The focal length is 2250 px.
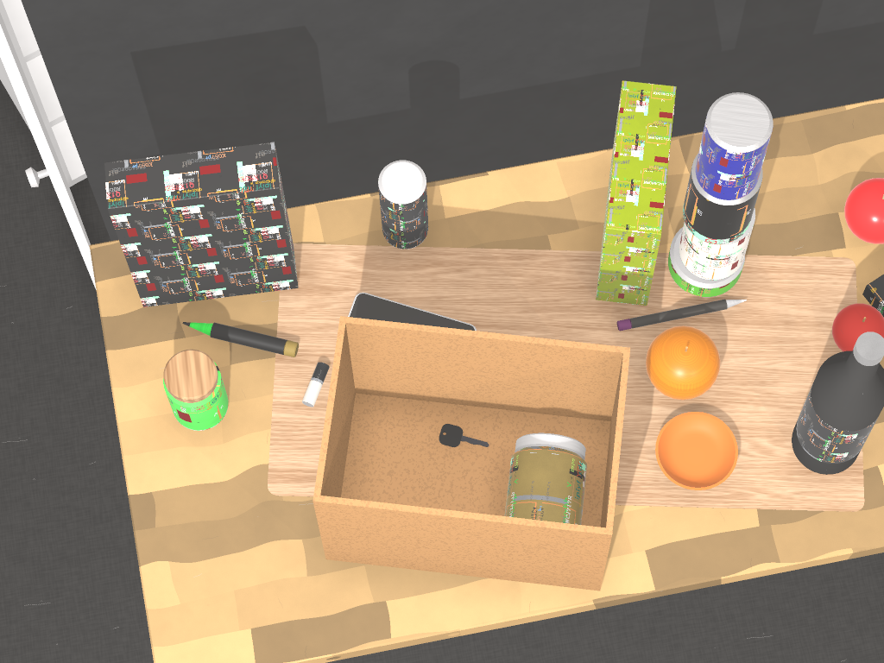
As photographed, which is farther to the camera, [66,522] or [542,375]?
[66,522]

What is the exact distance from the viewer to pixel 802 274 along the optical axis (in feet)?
8.418

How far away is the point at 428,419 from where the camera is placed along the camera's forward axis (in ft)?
8.219

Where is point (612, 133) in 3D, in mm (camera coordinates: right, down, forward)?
(231, -269, 3049)

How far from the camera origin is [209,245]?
2.423 metres

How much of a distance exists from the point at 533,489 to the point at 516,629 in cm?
95.2

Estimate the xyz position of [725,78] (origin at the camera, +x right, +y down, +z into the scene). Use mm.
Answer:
(373, -333, 2959)

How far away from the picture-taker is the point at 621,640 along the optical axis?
329.6 centimetres

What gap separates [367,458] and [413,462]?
5.1 cm

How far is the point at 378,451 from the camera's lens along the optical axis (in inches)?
98.13

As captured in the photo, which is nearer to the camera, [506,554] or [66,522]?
[506,554]

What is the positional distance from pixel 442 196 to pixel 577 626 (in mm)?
935

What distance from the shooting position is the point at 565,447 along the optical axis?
2412mm

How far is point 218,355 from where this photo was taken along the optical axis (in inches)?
99.95

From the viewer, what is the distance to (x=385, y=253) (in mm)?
2581

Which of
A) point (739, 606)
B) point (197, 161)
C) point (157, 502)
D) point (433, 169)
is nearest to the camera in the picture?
point (197, 161)

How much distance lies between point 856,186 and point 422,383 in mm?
548
